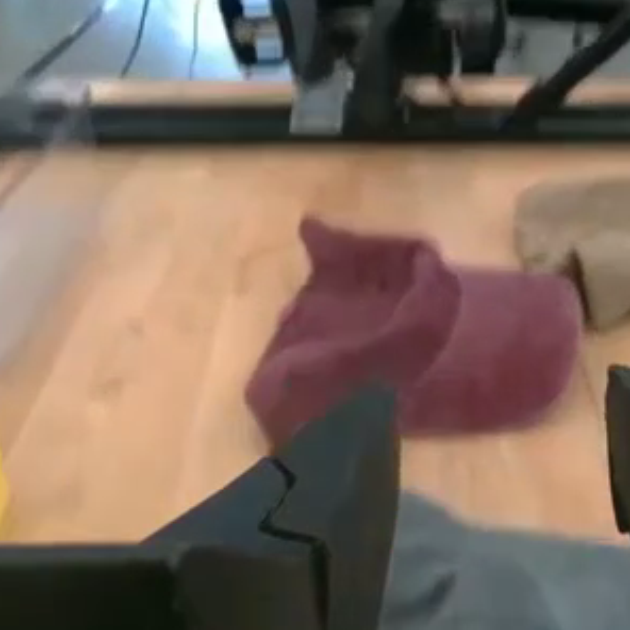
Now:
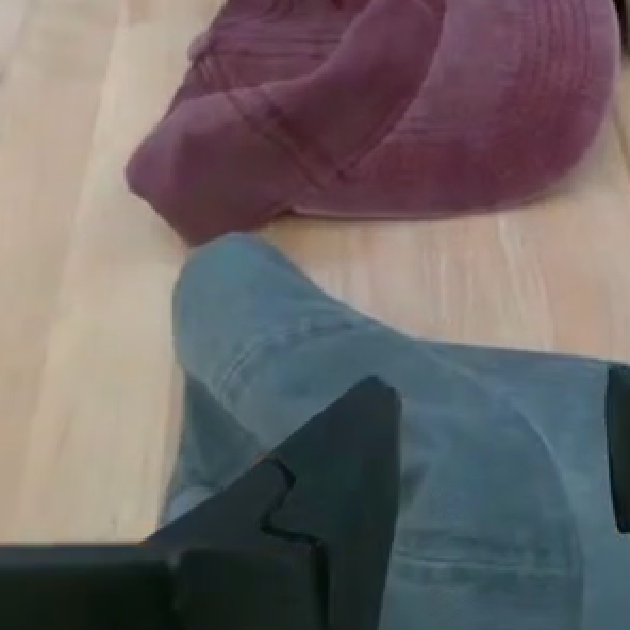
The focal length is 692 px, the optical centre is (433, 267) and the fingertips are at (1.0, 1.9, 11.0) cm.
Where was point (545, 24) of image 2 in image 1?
[530, 306]
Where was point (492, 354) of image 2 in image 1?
[498, 528]
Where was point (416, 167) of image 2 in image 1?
[443, 397]
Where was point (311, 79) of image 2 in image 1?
[371, 338]
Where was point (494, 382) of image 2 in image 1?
[500, 541]
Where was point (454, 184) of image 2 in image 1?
[469, 410]
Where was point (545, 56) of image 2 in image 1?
[530, 327]
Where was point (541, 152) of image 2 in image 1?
[530, 391]
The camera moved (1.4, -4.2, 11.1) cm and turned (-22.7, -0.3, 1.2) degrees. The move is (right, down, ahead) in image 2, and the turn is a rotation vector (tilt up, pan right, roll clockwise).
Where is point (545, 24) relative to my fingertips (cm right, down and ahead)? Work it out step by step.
Same point in image 1: (530, 306)
Lens distortion: small
Without the rotation = (530, 306) rotated by (22.7, 0.3, -1.2) degrees = (537, 20)
Shift in x = 537 - 545 = -8 px, too small to triangulate
Estimated depth: about 28.2 cm
Right of the camera = (x - centre x) * depth / focal length = (545 - 433) * 28.2 / 692 = 4.6 cm
Down from the camera = (y - centre y) * depth / focal length = (24 - 267) * 28.2 / 692 = -9.9 cm
Offset = (right, down, depth) - fingertips = (4.6, -9.9, 28.2) - (1.0, 1.9, 11.0) = (3.6, -11.8, 17.2) cm
Is that point where the fingertips would close? no
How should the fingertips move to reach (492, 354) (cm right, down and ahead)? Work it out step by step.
Same point in image 1: (498, 528)
Lens distortion: small
Without the rotation = (498, 528) rotated by (22.7, 0.3, -1.2) degrees = (500, 241)
Shift in y = 241 - 354 = -113 px
Pixels from centre = 241 - 267 = -26 px
Depth = (focal length * move down - pixels from centre * move ahead) / shift = (692 * (-4.2) - (-26) * 11.1) / (-113) = (-2906.4 - (-288.6)) / (-113) = -2617.8 / (-113) = 23.2 cm
Right of the camera = (x - centre x) * depth / focal length = (492 - 433) * 23.2 / 692 = 2.0 cm
Down from the camera = (y - centre y) * depth / focal length = (354 - 267) * 23.2 / 692 = 2.9 cm
Offset = (right, down, depth) - fingertips = (2.0, 2.9, 23.2) - (1.0, 1.9, 11.0) = (1.0, 1.0, 12.2) cm
Is that point where the fingertips would close? no
